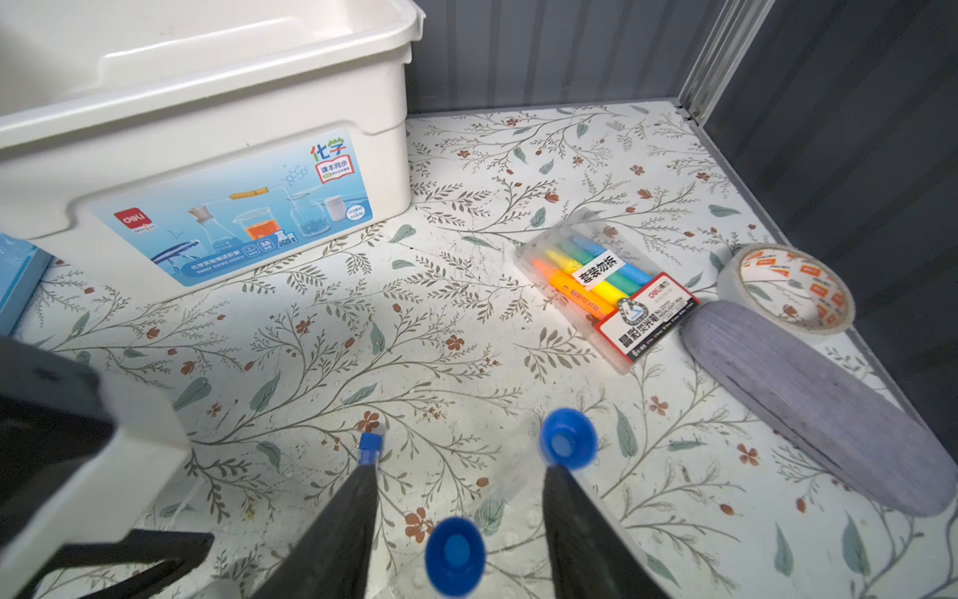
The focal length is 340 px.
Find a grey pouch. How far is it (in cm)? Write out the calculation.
Position in the image: (756, 375)
Endpoints: (795, 444), (847, 372)
Apparent size = sqrt((847 - 795)^2 + (444 - 372)^2) = 89 px
Physical size ≈ 5.9 cm
Distance = focal length * physical size / apparent size = 340 * 5.9 / 89 = 22.5 cm
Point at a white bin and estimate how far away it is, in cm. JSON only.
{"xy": [191, 121], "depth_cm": 21.2}
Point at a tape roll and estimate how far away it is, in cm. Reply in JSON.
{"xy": [773, 279], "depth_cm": 31.8}
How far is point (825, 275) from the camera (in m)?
0.293
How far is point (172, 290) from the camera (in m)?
0.307
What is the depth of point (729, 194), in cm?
38.0
